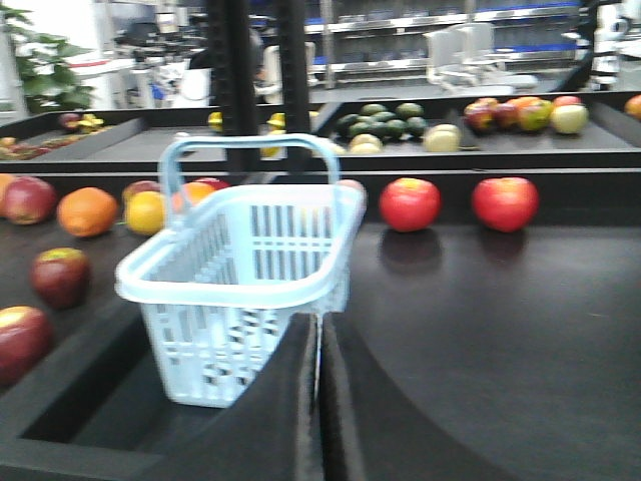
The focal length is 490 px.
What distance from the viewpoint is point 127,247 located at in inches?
34.88

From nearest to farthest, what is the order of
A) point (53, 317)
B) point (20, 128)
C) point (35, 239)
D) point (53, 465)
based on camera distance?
point (53, 465), point (53, 317), point (35, 239), point (20, 128)

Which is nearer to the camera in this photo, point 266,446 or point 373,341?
point 266,446

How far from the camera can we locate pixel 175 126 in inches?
74.22

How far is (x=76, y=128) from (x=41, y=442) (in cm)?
178.4

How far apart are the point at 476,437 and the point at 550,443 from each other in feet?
0.197

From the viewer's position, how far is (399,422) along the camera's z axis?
2.86 inches

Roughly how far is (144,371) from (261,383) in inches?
19.68

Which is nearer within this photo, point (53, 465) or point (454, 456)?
point (454, 456)

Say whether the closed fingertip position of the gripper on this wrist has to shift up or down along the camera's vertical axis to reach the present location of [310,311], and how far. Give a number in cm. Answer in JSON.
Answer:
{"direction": "down", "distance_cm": 4.3}

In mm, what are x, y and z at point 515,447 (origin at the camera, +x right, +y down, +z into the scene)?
(165, 186, 420)

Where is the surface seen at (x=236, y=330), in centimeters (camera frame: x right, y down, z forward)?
(-7.2, 9.1, 43.4)

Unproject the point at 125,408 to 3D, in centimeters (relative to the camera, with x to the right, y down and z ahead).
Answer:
(-19.0, 17.9, 49.1)

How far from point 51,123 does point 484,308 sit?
6.299ft

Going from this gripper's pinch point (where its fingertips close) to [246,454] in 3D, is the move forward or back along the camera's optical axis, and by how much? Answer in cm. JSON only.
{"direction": "back", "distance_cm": 5.8}

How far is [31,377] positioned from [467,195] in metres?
0.744

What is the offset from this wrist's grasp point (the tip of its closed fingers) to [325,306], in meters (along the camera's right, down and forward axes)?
(0.006, 0.046, 0.352)

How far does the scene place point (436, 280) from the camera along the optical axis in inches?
27.32

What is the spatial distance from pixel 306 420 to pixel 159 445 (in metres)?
0.436

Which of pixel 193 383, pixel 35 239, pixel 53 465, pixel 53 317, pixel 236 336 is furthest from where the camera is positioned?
pixel 35 239

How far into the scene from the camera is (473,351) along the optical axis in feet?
1.780

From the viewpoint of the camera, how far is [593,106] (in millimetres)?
1516

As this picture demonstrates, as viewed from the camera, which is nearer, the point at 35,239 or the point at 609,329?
the point at 609,329

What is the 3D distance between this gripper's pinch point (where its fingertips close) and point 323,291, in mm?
294

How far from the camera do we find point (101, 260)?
2.751 feet

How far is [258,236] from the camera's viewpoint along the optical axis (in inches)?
26.27

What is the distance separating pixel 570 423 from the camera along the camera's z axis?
439mm
